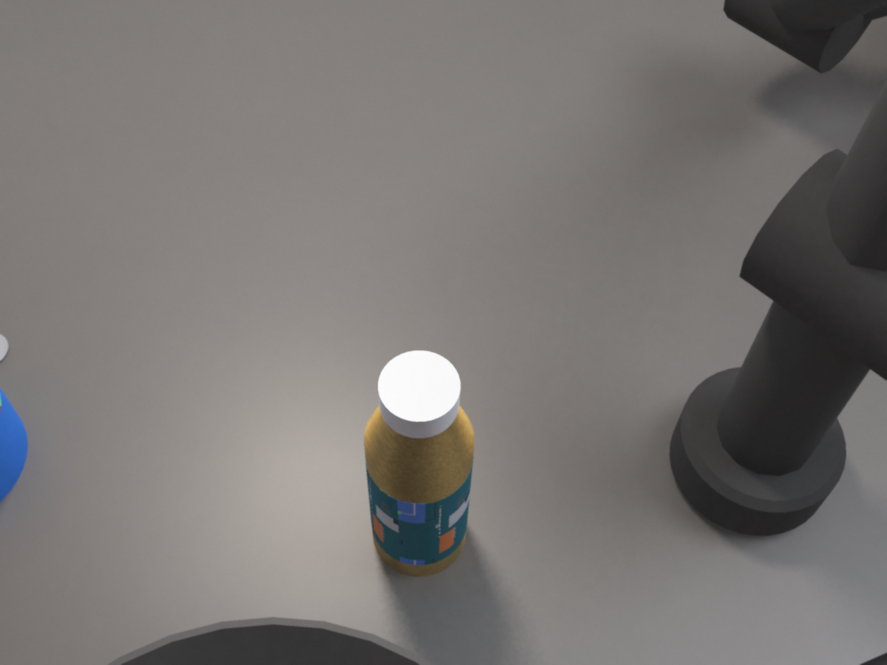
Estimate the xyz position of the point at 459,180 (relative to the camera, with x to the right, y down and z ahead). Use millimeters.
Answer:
(9, -90, 623)

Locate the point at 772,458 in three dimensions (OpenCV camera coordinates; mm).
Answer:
(146, 56, 468)

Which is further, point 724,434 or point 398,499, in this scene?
point 724,434

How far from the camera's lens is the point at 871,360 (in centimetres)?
37.1

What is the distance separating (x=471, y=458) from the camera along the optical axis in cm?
42.2

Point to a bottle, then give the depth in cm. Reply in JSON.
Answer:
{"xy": [419, 465], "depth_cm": 40.1}

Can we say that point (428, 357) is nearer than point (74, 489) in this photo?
Yes

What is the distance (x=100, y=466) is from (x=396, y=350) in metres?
0.16

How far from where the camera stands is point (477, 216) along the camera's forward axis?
23.94 inches

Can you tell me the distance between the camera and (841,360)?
0.40m

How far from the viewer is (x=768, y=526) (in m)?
0.49

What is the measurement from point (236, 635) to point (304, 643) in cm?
2.8

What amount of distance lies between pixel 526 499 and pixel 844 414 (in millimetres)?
172

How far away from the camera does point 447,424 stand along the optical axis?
38.9cm

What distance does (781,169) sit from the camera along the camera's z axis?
632 millimetres

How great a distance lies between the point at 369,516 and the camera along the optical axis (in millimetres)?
504

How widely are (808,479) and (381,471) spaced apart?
0.668 feet

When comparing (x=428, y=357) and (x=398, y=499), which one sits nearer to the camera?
(x=428, y=357)
